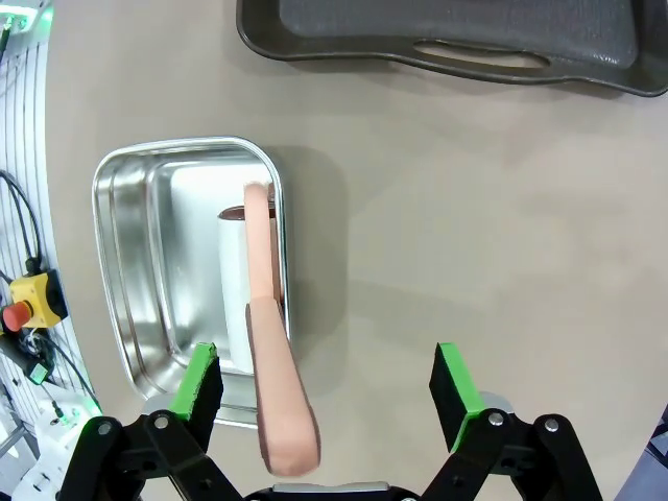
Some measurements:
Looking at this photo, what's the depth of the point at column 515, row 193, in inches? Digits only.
9

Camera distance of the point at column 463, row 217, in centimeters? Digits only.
23

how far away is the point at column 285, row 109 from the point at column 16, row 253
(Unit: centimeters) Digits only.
58

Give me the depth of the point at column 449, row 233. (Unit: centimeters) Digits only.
24

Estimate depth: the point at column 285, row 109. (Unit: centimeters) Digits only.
23

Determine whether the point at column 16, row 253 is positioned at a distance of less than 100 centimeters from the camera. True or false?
True

